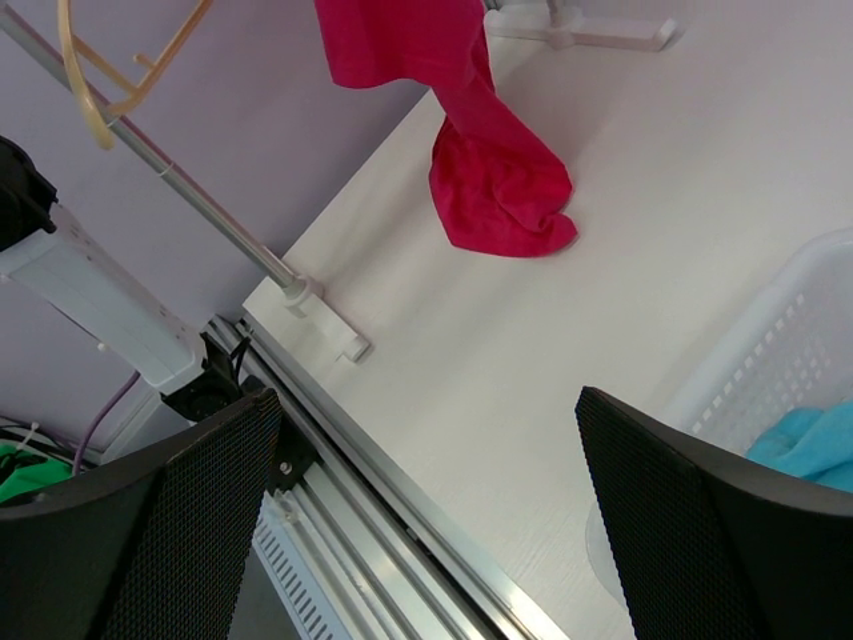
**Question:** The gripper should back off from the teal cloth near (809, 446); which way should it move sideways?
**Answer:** left

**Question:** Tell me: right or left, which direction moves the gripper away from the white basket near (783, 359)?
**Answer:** left

